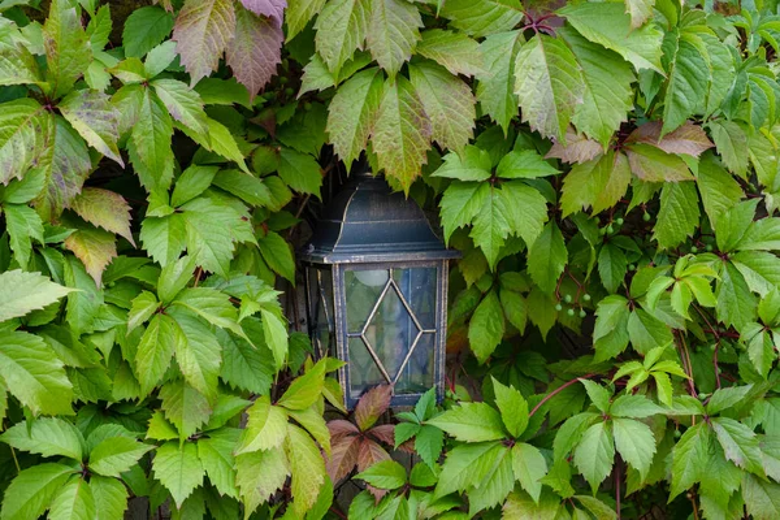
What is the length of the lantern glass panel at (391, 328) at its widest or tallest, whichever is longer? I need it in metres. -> 0.138
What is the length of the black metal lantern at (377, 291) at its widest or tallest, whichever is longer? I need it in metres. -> 0.254
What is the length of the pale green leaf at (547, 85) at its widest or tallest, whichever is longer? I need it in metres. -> 0.106
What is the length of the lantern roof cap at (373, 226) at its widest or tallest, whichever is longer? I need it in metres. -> 0.158
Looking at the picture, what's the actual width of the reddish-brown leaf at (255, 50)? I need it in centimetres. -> 5.4
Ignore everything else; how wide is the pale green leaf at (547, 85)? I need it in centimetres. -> 7.0
